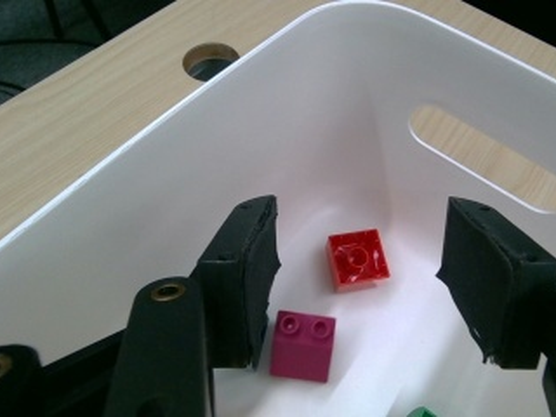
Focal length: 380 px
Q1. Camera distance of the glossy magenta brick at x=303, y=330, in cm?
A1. approx. 19.9 centimetres

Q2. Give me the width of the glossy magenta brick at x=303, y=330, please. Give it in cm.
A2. approx. 3.1 centimetres

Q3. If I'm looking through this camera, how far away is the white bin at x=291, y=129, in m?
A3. approx. 0.179 metres

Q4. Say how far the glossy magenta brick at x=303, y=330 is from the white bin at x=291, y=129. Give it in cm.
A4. approx. 10.4 centimetres

